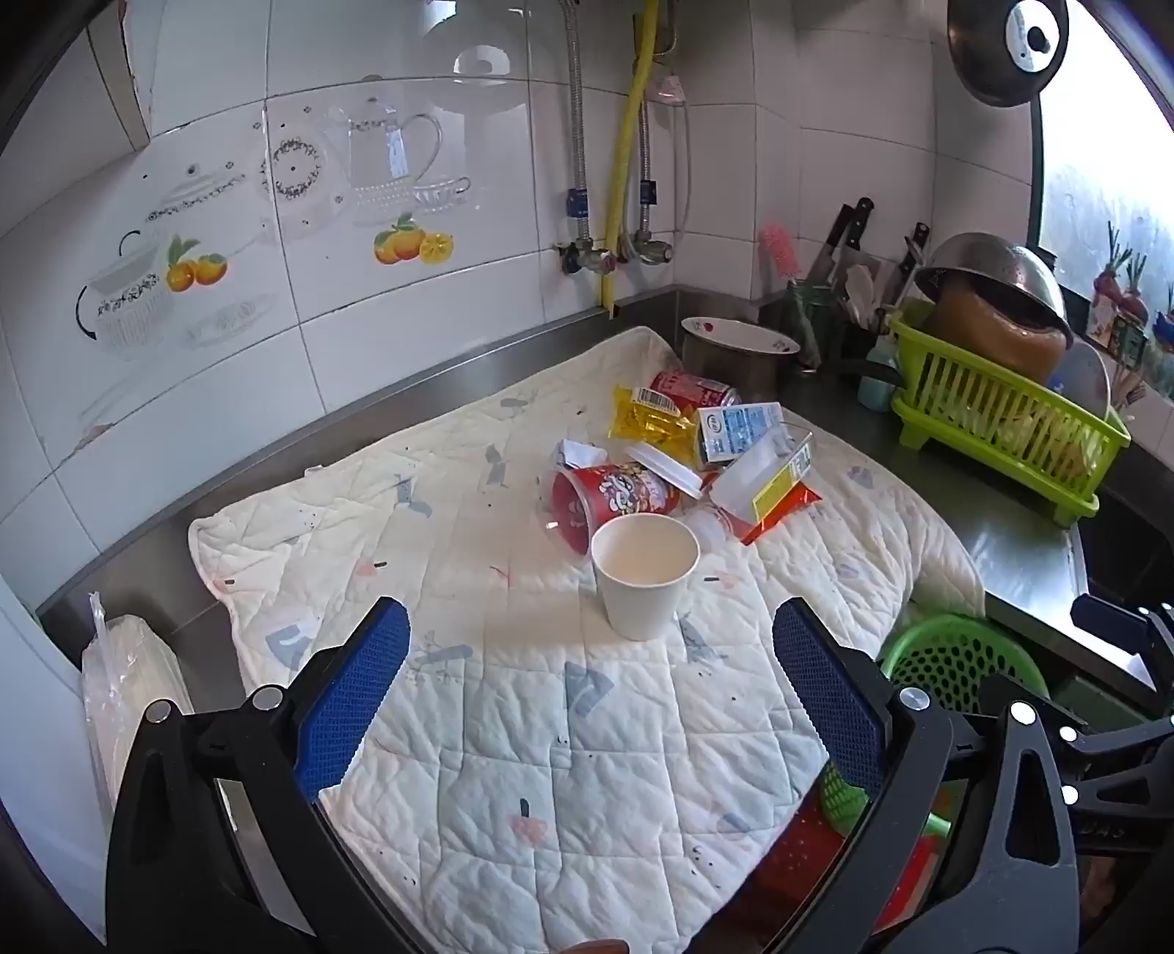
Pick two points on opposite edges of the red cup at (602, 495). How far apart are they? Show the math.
Actual size ~ 10.6 cm
Opposite edges: (555, 519), (651, 472)
Size in pixels = sqrt((651 - 555)**2 + (519 - 472)**2) = 107 px
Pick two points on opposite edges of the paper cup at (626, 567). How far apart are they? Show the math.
Actual size ~ 7.0 cm
Opposite edges: (589, 551), (681, 592)
Size in pixels = sqrt((681 - 589)**2 + (592 - 551)**2) = 101 px
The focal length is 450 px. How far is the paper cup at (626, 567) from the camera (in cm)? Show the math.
Depth = focal length * actual size / size in pixels = 450 * 7.0 / 101 = 31.2 cm
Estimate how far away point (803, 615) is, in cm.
9.5
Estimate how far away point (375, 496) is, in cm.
46.9
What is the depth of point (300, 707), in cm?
6.4
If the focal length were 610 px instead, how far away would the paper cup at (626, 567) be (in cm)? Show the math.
Depth = focal length * actual size / size in pixels = 610 * 7.0 / 101 = 42.3 cm
